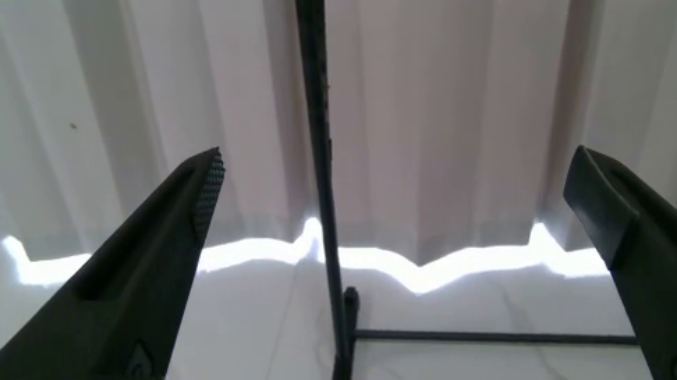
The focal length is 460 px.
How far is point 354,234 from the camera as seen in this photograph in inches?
46.22

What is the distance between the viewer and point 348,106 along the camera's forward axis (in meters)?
1.005

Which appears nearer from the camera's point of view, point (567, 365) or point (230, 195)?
point (567, 365)

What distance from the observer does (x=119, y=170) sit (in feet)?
3.658

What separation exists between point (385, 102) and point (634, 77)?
513 mm

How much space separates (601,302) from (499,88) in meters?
0.552

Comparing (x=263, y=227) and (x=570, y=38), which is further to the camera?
(x=263, y=227)

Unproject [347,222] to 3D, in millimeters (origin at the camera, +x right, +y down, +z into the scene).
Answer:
(25, 81, 1160)

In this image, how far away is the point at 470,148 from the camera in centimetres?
100.0

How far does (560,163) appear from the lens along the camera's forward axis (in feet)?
3.323

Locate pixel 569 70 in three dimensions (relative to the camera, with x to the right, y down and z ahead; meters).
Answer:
(0.484, -0.251, 0.919)

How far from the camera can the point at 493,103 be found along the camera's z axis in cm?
95.0

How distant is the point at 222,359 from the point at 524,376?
2.020 ft

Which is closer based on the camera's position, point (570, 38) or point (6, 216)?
point (570, 38)

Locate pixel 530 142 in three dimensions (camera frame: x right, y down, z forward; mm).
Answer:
(428, -105, 990)

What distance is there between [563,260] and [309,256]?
0.638m

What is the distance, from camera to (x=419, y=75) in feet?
3.041

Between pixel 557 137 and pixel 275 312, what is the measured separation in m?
0.753

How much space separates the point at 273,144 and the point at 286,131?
0.142 ft

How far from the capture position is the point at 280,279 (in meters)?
1.144

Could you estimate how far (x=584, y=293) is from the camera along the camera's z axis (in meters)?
1.049
